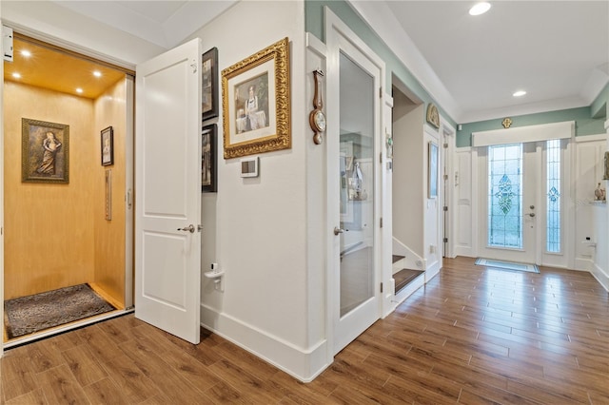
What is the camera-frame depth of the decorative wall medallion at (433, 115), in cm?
398.6
